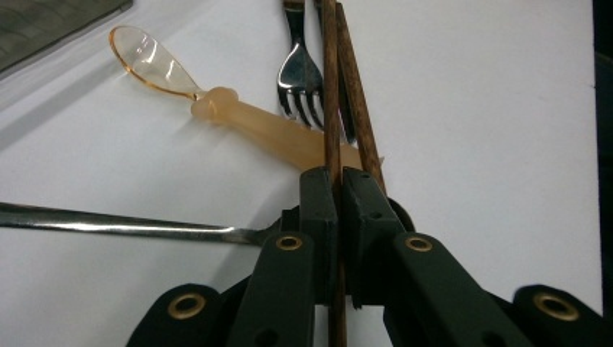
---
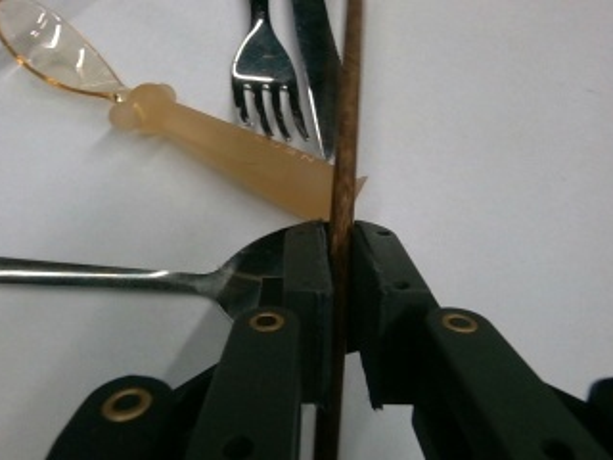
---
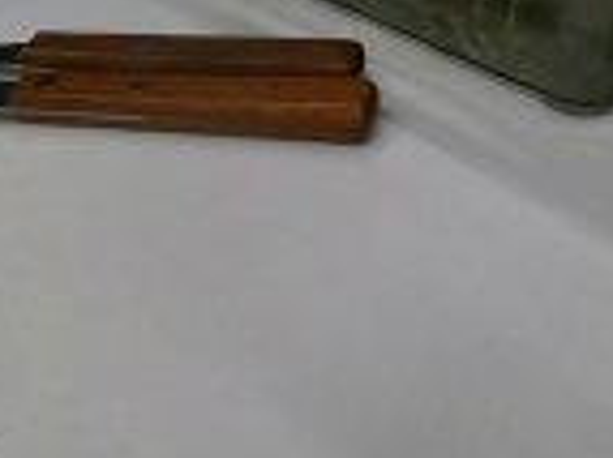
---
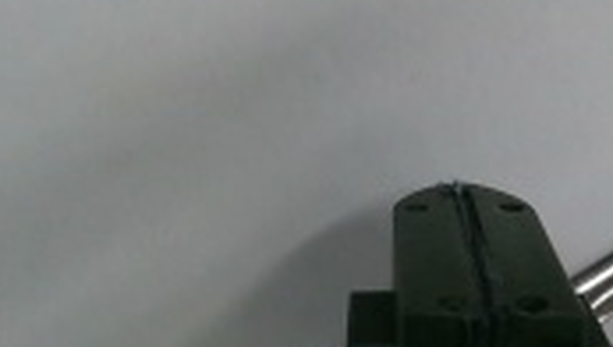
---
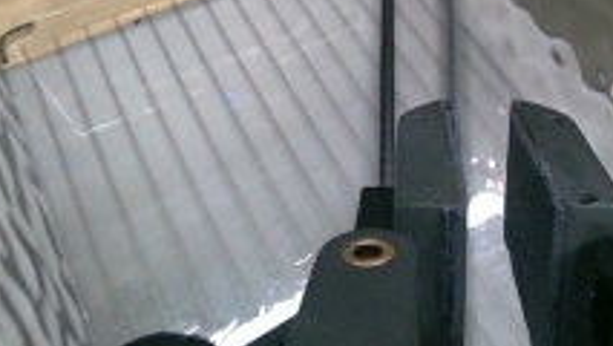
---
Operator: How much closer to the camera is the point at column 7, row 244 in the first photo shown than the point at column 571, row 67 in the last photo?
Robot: 2.8 inches.
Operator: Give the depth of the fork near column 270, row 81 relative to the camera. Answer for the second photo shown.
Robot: 6.0 inches.
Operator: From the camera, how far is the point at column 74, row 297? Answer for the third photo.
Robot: 8.0 inches.
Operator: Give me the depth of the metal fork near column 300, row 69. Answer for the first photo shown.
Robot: 6.4 inches.
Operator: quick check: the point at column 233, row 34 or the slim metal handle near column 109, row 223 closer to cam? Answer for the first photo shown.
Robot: The slim metal handle near column 109, row 223.
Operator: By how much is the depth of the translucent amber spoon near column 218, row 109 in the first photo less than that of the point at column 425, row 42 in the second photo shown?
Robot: 1.9 inches.
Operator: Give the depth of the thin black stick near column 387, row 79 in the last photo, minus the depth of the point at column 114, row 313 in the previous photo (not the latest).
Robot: 3.8 inches.
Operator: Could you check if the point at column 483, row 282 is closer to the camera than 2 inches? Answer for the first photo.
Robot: No.
